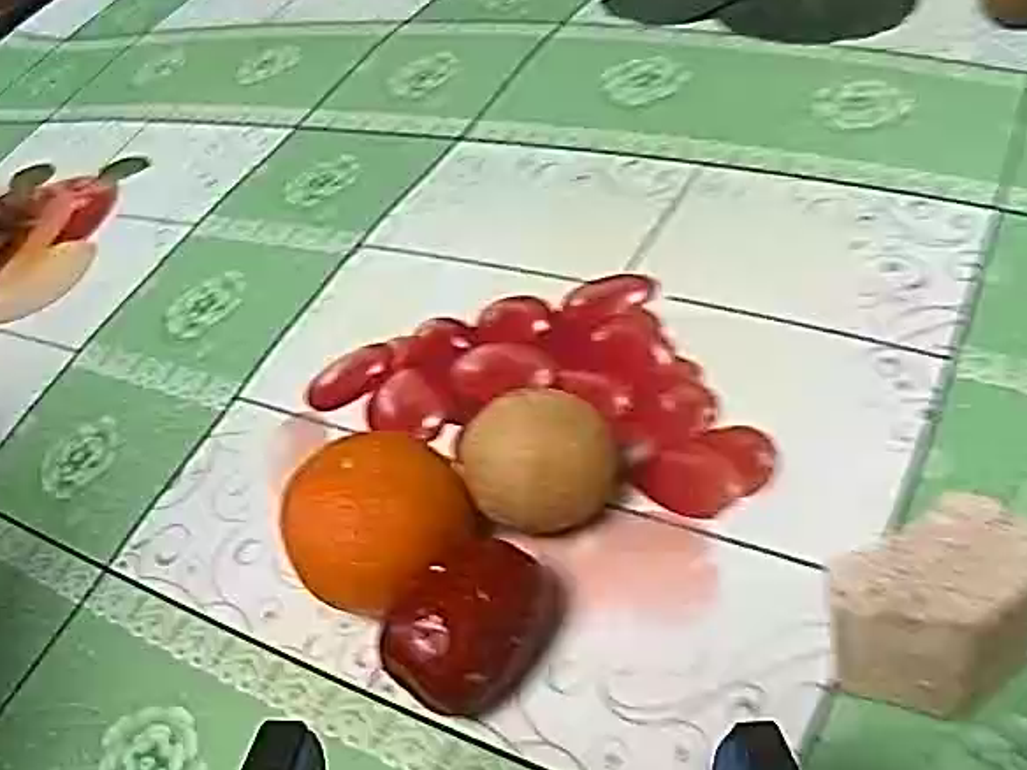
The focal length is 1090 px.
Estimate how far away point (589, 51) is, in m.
0.284
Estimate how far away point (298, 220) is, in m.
0.265
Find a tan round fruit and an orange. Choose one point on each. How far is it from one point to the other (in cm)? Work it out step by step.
Tan round fruit: pixel (537, 456), depth ≈ 16.8 cm
Orange: pixel (380, 503), depth ≈ 16.7 cm
Offset across the image ≈ 2.5 cm
Depth offset = 16.8 − 16.7 = 0.1 cm
Total distance = √(offset across the image² + depth offset²) = √(2.5² + 0.1²) = 2.5 cm
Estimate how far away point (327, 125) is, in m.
0.295
